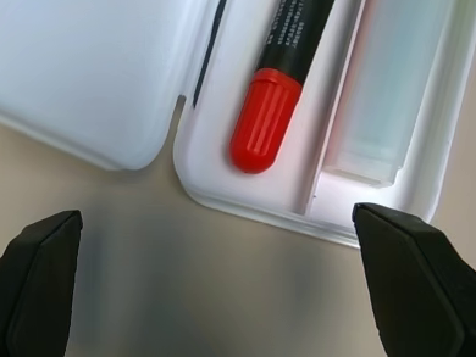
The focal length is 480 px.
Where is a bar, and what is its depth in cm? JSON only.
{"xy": [392, 106], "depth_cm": 16.2}
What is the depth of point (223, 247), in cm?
16.6
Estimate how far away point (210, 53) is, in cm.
17.4
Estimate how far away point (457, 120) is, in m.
0.165
